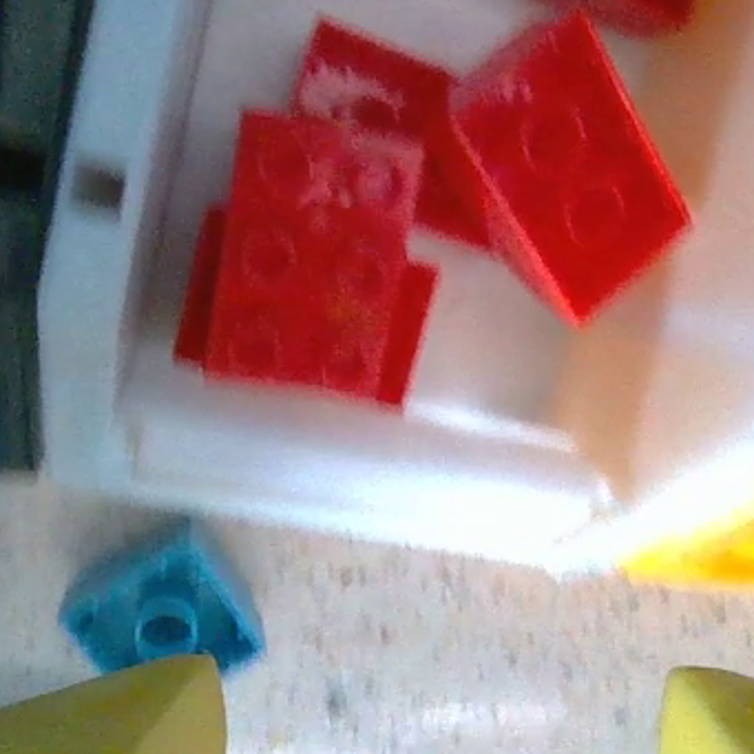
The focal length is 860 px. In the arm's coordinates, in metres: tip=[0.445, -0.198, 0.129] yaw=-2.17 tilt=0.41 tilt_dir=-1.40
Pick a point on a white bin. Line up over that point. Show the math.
White bin: at (144, 195)
Spot straight below the gripper: (323, 494)
Gap right in the picture ≈ -0.028 m
Gap up in the picture ≈ 0.055 m
Picture right, in the arm's axes = (cos(yaw), sin(yaw)) = (cos(-2.17), sin(-2.17)) = (-0.564, -0.826)
Picture up, in the arm's axes = (-sin(yaw), cos(yaw)) = (0.826, -0.564)
Move = gap right × picture right + gap up × picture up = -0.028 × (-0.564, -0.826) + 0.055 × (0.826, -0.564) = (0.061, -0.008) m
Goal = tip + move = (0.445, -0.198) + (0.061, -0.008) = (0.506, -0.206) m
Length of the move = √(0.061² + (-0.008)²) = 0.062 m
Lined up to begin with (within 0.02 m)? 0.062 ≥ 0.02, so no
